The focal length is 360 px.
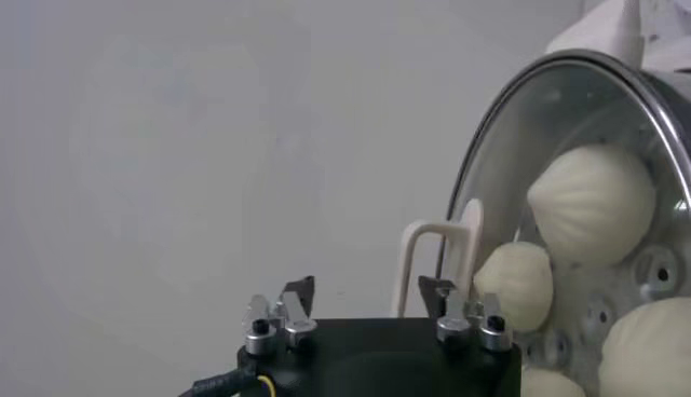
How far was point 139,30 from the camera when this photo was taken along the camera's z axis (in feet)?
1.861

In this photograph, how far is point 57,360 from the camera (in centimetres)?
58.4

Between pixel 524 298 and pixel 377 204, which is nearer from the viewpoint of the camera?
pixel 524 298

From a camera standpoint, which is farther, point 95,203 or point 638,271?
point 95,203

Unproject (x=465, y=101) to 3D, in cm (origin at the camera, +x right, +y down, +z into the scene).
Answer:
(18.2, -15.5, 55.0)

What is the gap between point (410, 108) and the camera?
1.821 ft

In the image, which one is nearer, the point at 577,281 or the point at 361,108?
the point at 577,281

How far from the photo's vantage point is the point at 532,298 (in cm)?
27.6

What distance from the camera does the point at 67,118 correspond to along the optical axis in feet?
1.884

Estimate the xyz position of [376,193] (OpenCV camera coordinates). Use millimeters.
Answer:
(43, -13, 562)

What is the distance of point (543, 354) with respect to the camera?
27.6 cm

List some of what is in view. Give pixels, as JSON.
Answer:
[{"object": "cream-white bar handle", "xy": [442, 260]}]

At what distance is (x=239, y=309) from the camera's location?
22.53 inches

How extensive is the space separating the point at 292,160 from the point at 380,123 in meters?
0.151

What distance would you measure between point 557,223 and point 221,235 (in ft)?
1.599

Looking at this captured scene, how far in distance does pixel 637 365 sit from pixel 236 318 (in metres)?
0.536

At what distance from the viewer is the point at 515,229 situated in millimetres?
322

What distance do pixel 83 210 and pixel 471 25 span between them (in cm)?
69.2
